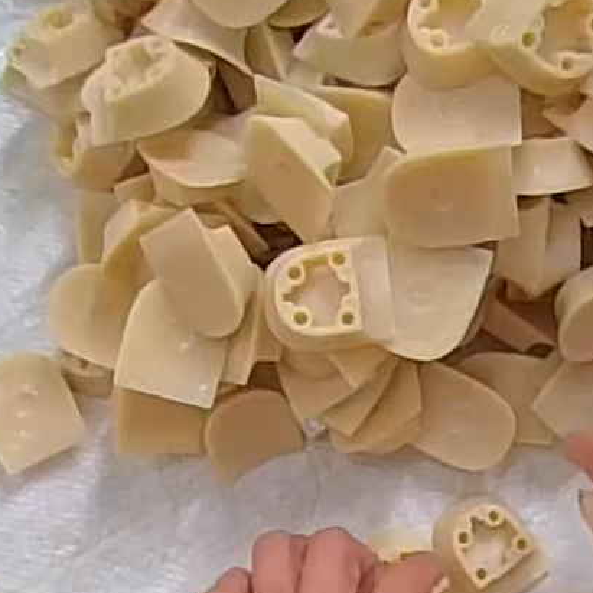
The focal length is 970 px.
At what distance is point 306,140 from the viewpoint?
1.154 feet

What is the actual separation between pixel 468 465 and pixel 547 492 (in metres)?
0.043

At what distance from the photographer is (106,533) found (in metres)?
0.428

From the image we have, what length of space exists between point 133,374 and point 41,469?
9.7 cm

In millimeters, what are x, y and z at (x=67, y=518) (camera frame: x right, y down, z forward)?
(-101, 98, 432)

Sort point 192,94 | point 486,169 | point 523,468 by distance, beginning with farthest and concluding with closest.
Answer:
point 523,468, point 192,94, point 486,169

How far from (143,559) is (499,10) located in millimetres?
270

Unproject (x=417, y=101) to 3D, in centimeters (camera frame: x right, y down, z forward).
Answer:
(4.5, -7.2, 36.2)

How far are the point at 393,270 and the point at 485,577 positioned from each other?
14.3 cm

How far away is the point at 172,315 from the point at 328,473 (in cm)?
10.8

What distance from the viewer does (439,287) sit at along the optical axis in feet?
1.156

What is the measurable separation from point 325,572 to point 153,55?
7.99 inches

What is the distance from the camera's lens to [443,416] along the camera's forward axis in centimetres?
40.3

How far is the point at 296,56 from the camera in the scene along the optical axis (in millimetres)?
398

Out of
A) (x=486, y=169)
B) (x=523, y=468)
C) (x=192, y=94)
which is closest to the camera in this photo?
(x=486, y=169)

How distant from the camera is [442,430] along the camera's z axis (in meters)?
0.405

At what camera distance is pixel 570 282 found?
0.369 metres

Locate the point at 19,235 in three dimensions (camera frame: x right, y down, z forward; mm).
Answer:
(-128, -28, 463)

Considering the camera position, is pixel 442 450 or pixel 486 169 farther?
pixel 442 450

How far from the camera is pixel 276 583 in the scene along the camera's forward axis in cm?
34.6

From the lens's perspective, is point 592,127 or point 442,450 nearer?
point 592,127

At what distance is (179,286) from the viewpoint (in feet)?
1.223
